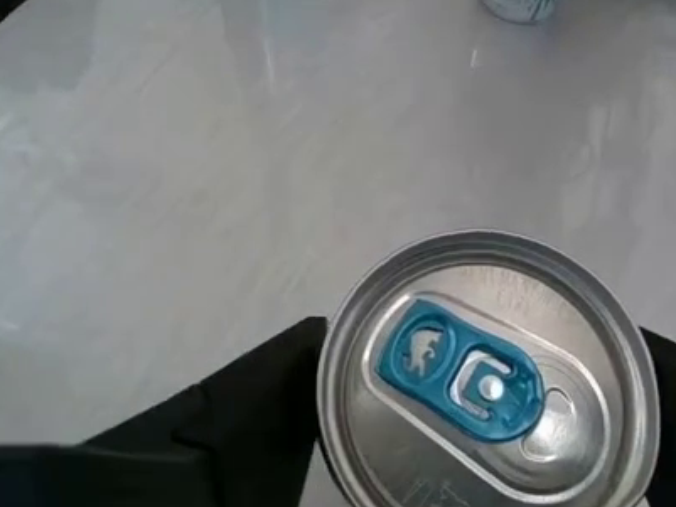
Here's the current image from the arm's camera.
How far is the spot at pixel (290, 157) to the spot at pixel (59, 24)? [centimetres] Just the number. 18.4
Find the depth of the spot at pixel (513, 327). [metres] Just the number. 0.084
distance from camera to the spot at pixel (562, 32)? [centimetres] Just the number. 38.5
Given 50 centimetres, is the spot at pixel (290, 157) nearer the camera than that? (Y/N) Y
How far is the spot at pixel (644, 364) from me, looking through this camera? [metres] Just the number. 0.077
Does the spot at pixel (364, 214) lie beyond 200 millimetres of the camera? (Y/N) Y
